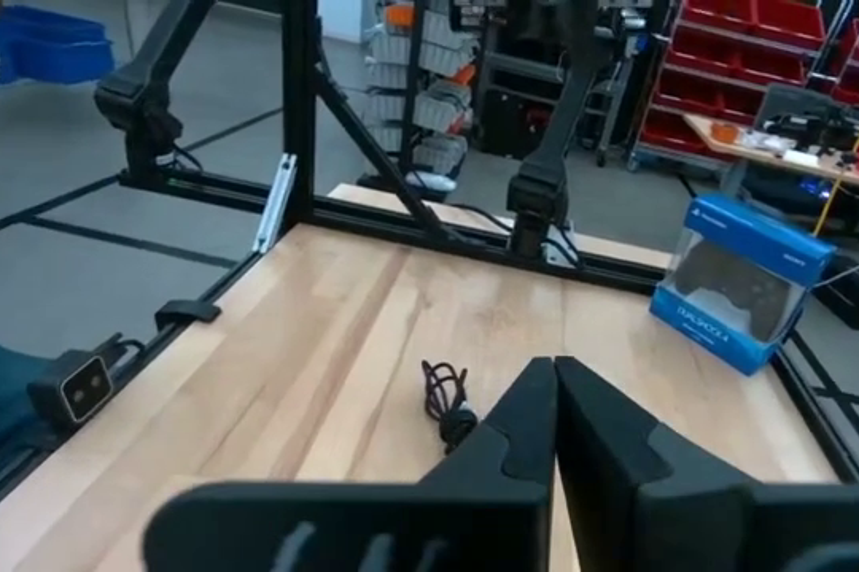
The blue game-controller box measures 16.8 cm across.
